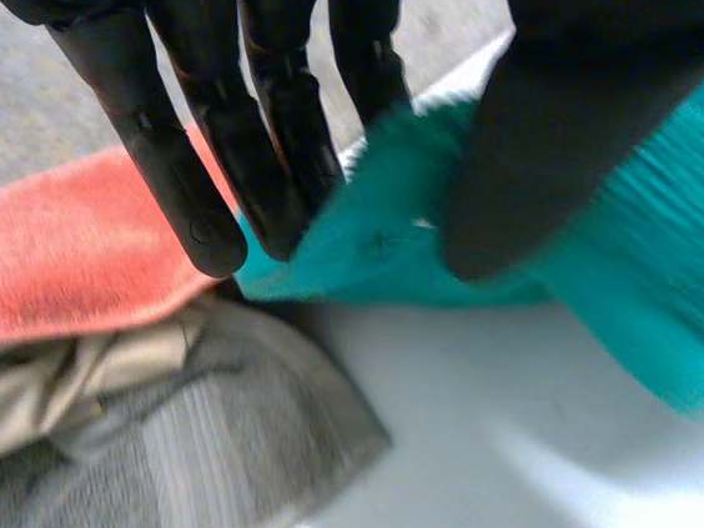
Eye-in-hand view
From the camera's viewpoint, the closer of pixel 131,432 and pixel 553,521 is pixel 553,521.
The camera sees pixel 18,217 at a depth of 240 mm.
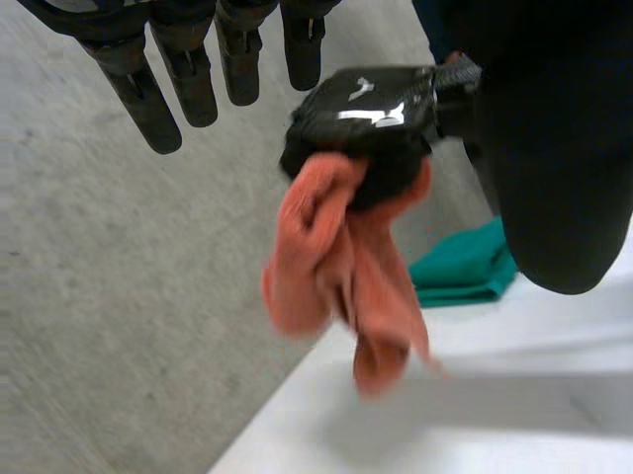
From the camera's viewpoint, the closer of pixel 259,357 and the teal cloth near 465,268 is the teal cloth near 465,268.
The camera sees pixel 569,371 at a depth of 378 mm.
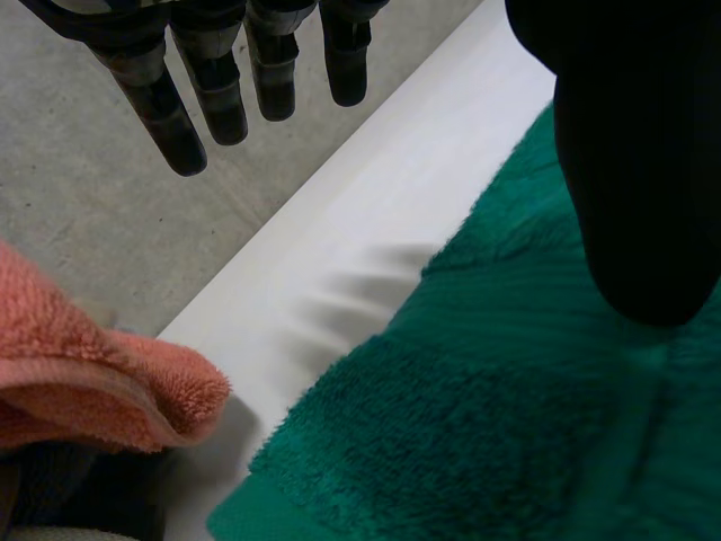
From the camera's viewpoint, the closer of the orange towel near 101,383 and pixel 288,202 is the orange towel near 101,383.
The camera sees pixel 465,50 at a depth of 518 mm.
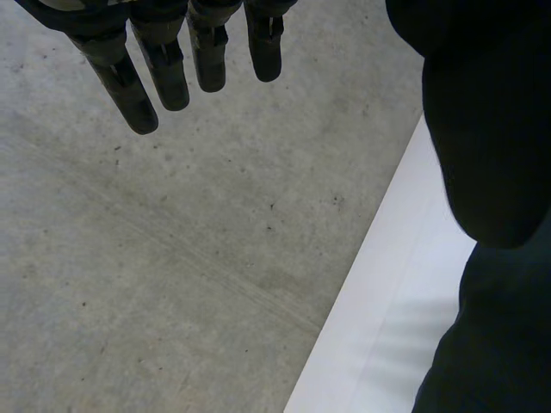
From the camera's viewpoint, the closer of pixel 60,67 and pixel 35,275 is pixel 35,275.
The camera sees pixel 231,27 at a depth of 655 mm.
